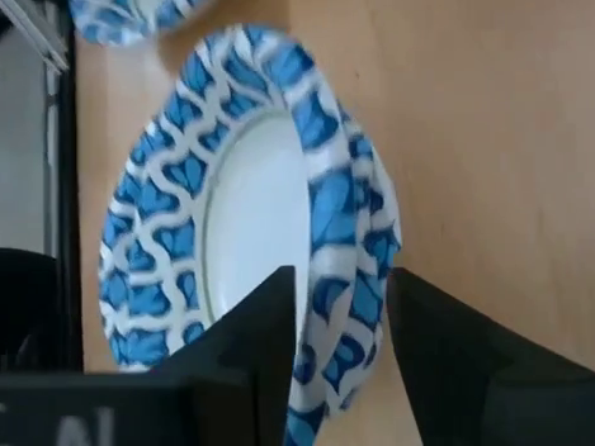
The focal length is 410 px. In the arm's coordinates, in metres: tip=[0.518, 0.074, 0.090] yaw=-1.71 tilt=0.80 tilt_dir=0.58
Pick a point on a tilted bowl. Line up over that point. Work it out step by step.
Tilted bowl: pixel (344, 262)
Going straight down, the gripper lands at: (352, 288)
Error right in the image: about 0.004 m
Error up in the image: about 0.005 m
Image right, in the arm's axes = (cos(yaw), sin(yaw)) = (cos(-1.71), sin(-1.71)) = (-0.139, -0.990)
Image up, in the arm's axes = (-sin(yaw), cos(yaw)) = (0.990, -0.139)
Move = error right * image right + error up * image up = 0.004 * (-0.139, -0.990) + 0.005 * (0.990, -0.139) = (0.004, -0.005) m
New position = tip + move = (0.518, 0.074) + (0.004, -0.005) = (0.522, 0.069) m
Length of the move = sqrt(0.004^2 + (-0.005)^2) = 0.006 m
Already lined up (within 0.02 m)? 0.006 < 0.02, so yes
